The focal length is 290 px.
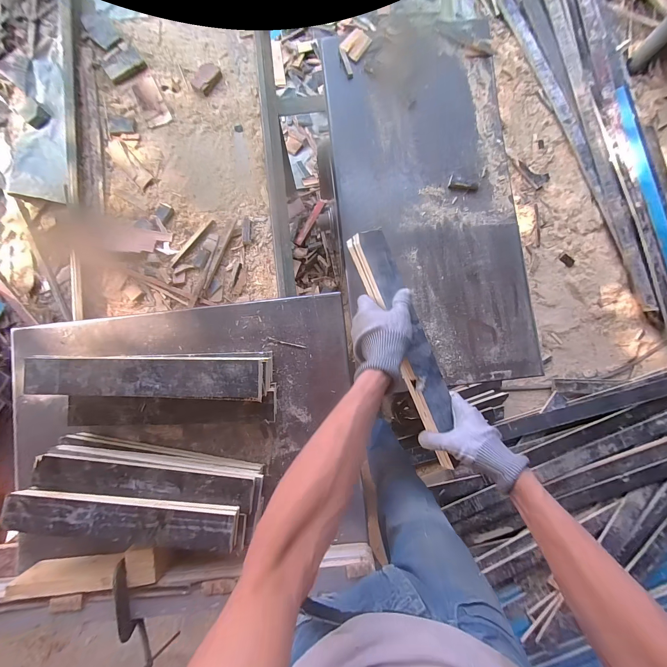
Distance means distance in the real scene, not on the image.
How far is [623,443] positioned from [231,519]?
164.8cm

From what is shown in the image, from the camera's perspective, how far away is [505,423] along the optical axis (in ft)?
4.378

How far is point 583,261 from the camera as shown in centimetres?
139.8

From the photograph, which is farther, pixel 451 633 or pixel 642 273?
pixel 642 273

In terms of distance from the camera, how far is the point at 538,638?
120.2 cm

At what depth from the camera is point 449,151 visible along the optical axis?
2.127ft

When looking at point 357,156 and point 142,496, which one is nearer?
point 142,496

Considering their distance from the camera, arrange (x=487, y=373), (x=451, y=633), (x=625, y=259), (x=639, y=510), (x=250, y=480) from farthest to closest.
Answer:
(x=625, y=259) > (x=639, y=510) > (x=487, y=373) > (x=250, y=480) > (x=451, y=633)

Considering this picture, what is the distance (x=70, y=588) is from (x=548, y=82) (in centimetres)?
234.5

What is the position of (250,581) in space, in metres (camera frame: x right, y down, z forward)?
(-0.066, 0.198, 0.234)

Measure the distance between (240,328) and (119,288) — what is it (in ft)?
1.154

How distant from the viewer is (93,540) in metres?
0.510

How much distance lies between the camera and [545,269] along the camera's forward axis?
4.564 ft

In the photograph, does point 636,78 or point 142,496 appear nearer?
point 142,496

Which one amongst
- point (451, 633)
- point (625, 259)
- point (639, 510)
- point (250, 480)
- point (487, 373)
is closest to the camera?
point (451, 633)

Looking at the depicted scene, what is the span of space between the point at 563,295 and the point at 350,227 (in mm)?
1289

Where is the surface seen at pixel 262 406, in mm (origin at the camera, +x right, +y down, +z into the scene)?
(-138, 142, 568)

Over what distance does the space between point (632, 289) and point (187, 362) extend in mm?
1900

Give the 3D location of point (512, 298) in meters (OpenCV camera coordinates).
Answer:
(0.383, -0.074, 0.625)

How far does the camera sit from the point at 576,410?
1.254m

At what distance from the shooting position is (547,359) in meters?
1.390

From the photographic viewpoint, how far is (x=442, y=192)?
64.0cm

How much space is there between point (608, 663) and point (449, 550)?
0.882 feet
